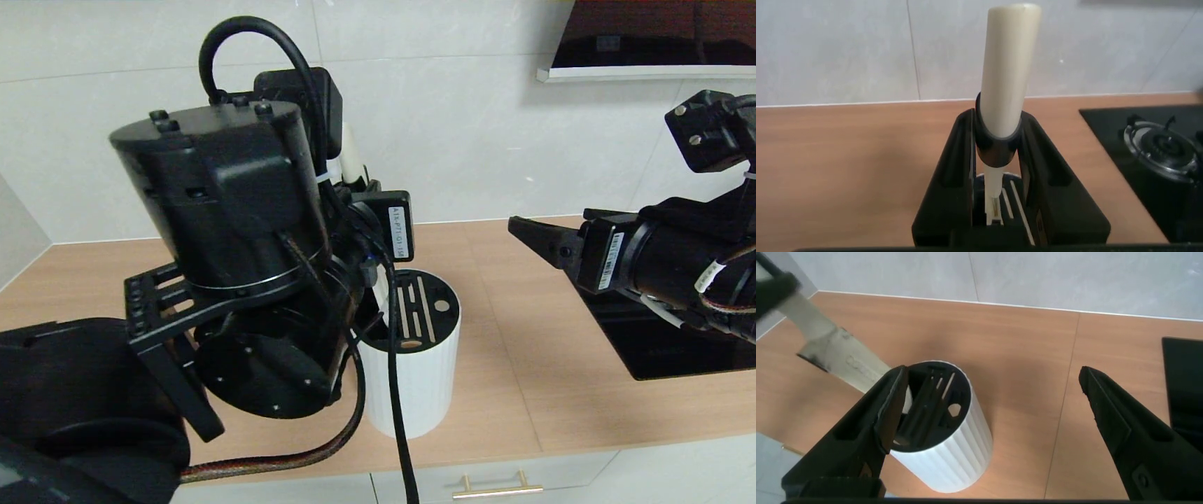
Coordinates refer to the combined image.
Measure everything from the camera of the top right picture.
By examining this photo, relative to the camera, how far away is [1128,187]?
1.756 ft

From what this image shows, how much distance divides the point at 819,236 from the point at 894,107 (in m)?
0.345

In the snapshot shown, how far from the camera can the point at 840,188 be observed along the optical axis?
0.456 metres

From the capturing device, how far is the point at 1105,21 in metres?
0.604

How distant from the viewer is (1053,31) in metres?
0.597

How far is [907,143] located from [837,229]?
0.725 ft

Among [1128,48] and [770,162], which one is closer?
[770,162]

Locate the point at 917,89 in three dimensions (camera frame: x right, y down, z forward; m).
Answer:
(-0.176, -0.113, 0.644)

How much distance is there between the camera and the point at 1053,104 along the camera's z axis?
712 millimetres

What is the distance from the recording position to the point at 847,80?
590mm

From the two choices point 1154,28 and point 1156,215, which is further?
point 1154,28

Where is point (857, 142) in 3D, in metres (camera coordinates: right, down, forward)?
(-0.288, 0.030, 0.537)

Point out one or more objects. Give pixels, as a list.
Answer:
- knife (1005, 83)

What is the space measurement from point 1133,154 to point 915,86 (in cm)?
61.4

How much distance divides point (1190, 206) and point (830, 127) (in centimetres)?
84.6

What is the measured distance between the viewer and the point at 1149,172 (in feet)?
1.824

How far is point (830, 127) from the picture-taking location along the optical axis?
55.2 centimetres

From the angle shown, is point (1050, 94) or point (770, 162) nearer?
point (770, 162)
